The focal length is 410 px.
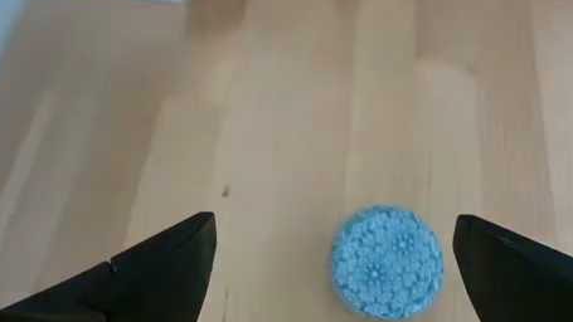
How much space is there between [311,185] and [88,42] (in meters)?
0.216

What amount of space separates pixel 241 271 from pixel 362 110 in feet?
0.471

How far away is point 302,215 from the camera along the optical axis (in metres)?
0.274

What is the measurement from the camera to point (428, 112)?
0.984ft

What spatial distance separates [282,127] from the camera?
29.8 centimetres

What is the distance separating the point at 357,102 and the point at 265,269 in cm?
13.9

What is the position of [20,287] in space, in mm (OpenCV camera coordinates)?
(-168, 80, 260)

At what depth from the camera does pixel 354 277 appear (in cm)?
22.3

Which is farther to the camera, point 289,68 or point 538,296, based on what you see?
point 289,68

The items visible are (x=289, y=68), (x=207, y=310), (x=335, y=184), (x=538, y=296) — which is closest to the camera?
(x=538, y=296)

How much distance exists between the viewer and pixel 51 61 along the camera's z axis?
1.066 feet

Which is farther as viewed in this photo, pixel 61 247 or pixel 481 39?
pixel 481 39

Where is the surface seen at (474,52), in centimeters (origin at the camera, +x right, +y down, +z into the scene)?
(14.9, -8.7, 31.9)

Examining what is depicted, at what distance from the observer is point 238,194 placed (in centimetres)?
28.0

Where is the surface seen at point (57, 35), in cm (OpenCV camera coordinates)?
(-18.7, -10.2, 33.4)

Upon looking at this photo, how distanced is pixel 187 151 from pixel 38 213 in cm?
10.7

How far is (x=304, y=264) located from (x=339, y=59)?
160mm

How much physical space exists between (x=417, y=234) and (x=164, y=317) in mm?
181

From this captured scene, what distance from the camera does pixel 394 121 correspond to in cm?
29.8

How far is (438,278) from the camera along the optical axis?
221 mm

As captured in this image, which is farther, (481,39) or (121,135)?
(481,39)

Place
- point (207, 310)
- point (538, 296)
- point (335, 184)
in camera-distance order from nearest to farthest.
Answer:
point (538, 296)
point (207, 310)
point (335, 184)

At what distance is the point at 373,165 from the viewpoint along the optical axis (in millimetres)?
286
